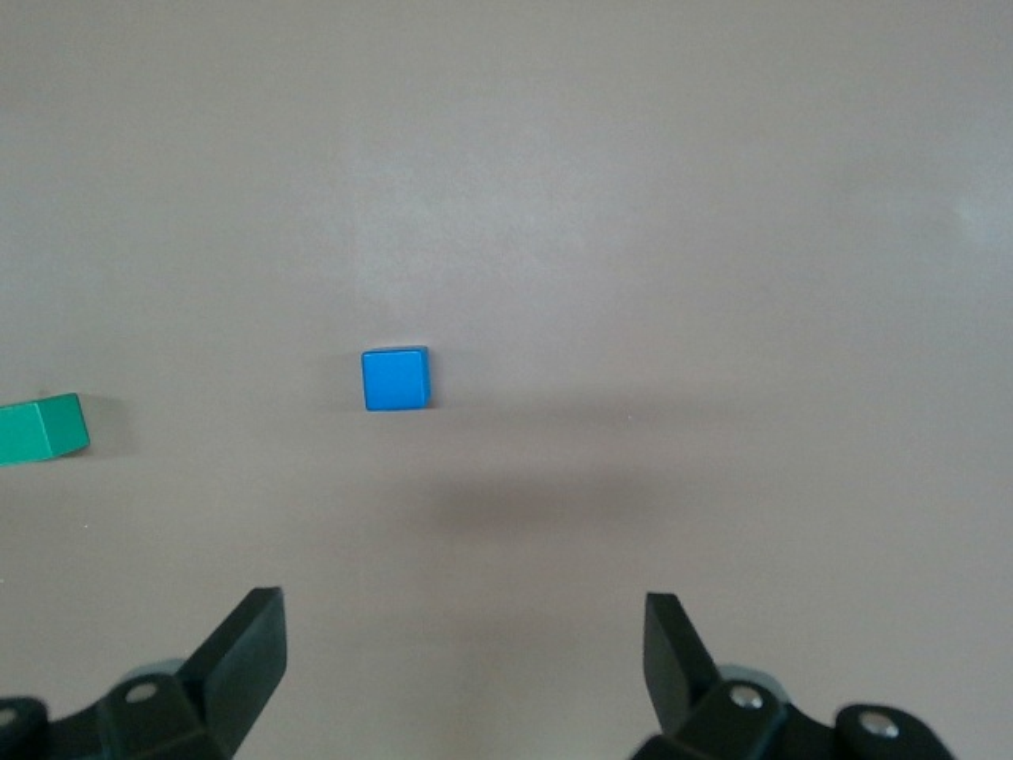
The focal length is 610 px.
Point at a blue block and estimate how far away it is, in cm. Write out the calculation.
Position in the image: (396, 372)
Edge pixels: (362, 381), (429, 377)
Size in pixels = sqrt((429 - 362)^2 + (381 - 377)^2) = 67 px
Real size ≈ 5.5 cm
Distance from the camera = focal length * real size / size in pixels = 610 * 5.5 / 67 = 50.1 cm
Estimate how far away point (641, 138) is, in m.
0.532
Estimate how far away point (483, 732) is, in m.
0.607
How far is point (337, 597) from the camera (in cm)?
58.4
